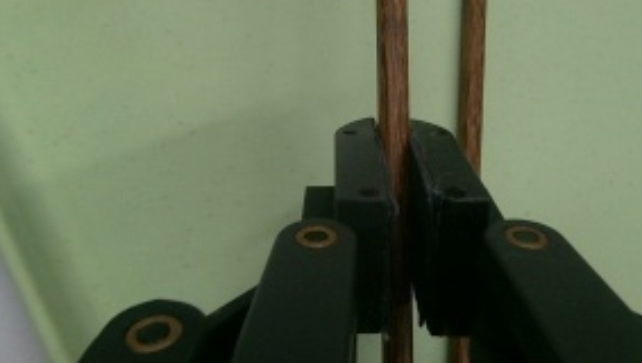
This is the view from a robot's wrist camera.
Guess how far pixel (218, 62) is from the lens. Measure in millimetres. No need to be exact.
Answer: 125 mm
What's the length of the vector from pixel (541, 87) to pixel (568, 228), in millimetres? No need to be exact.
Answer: 44 mm
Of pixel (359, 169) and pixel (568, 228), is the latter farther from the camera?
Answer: Yes
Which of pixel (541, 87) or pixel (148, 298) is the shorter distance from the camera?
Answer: Pixel (148, 298)
